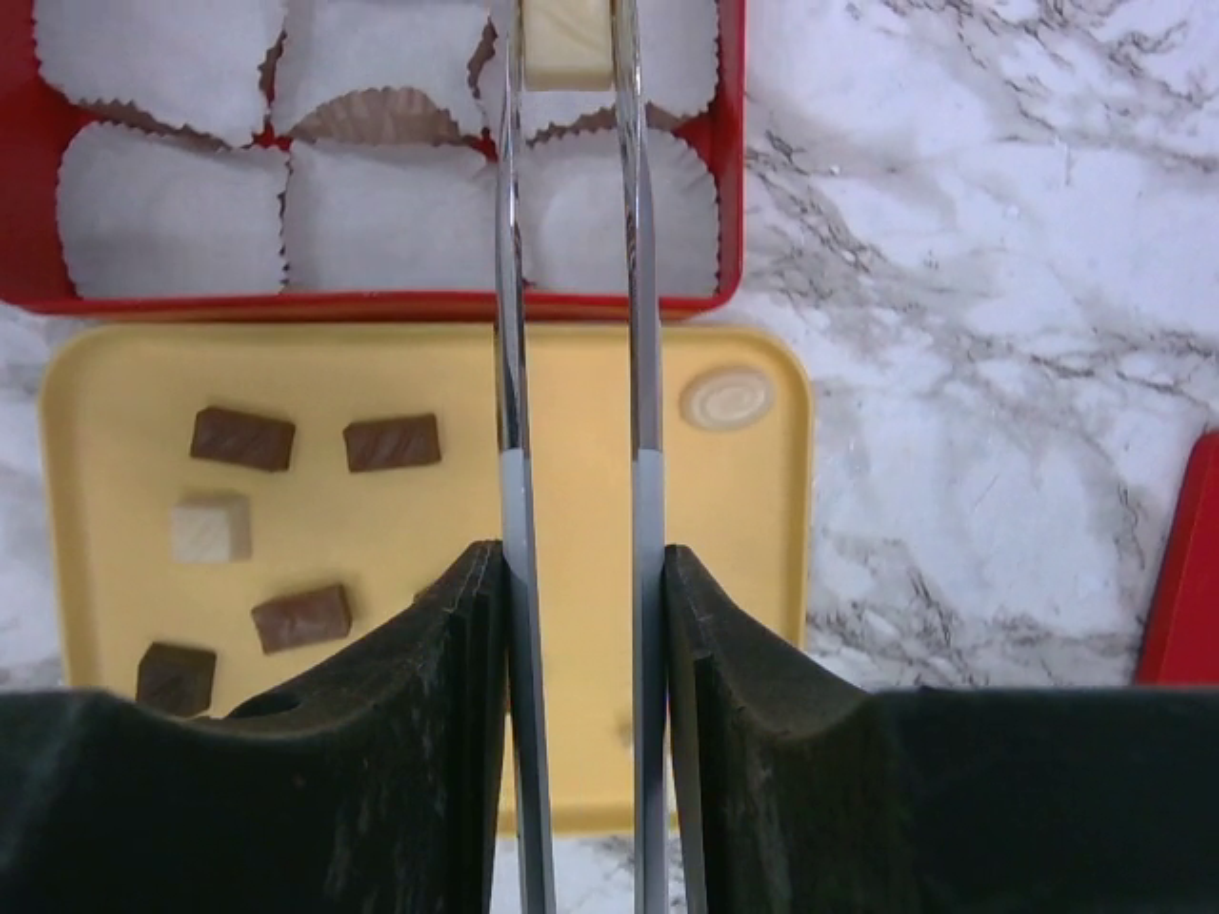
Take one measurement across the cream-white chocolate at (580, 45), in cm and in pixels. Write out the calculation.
True size: about 1.9 cm
Opposite edges: (522, 45), (612, 45)
Size in the image = 612 - 522 = 90 px
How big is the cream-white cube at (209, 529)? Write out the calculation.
True size: about 2.6 cm
Opposite edges: (209, 497), (209, 562)
Size in the image = 562 - 497 = 65 px
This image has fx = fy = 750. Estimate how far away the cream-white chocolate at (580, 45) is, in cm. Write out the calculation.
Distance = focal length * true size / size in the image = 750 * 1.9 / 90 = 15.8 cm
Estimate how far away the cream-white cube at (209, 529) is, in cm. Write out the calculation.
Distance = focal length * true size / size in the image = 750 * 2.6 / 65 = 30.0 cm
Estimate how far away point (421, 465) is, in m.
0.302
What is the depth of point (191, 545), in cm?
29.5
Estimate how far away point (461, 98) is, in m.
0.277
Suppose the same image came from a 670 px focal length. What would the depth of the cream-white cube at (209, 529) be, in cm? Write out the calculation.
Distance = focal length * true size / size in the image = 670 * 2.6 / 65 = 26.8 cm
